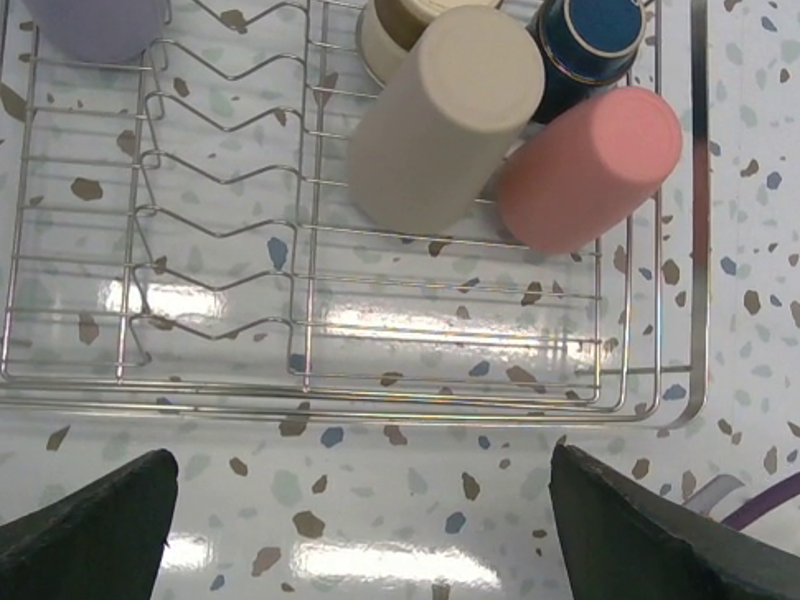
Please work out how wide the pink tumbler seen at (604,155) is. The pink tumbler seen at (604,155) is approximately 67 millimeters in width.
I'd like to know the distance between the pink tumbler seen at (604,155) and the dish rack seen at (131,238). The direct distance between the pink tumbler seen at (604,155) and the dish rack seen at (131,238) works out to 281 millimeters.
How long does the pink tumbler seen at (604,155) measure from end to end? The length of the pink tumbler seen at (604,155) is about 118 millimeters.
